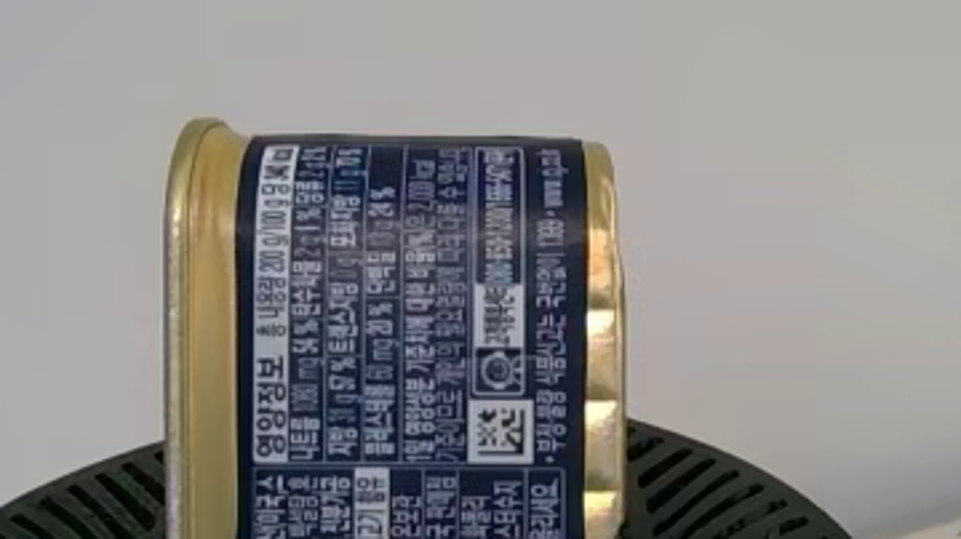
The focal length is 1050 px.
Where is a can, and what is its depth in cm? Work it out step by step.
Location: (396, 308)
Edge pixels: (169, 525), (620, 525)
Size in the image = 620 - 169 = 451 px
Actual size: about 4.5 cm
Distance = focal length * actual size / size in the image = 1050 * 4.5 / 451 = 10.5 cm
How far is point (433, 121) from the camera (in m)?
0.543
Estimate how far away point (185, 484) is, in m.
0.103
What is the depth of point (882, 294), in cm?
71.4
